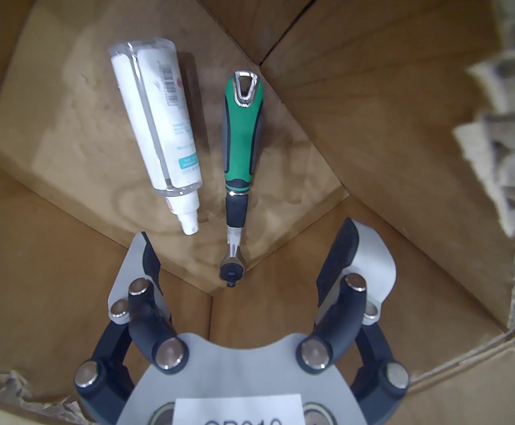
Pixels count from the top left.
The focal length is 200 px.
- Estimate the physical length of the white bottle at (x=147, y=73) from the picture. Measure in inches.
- 4.7 in
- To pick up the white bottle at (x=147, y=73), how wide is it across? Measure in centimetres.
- 3.8 cm
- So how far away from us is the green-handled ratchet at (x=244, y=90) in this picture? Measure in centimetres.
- 13.1 cm
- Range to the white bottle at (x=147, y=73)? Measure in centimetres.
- 11.0 cm
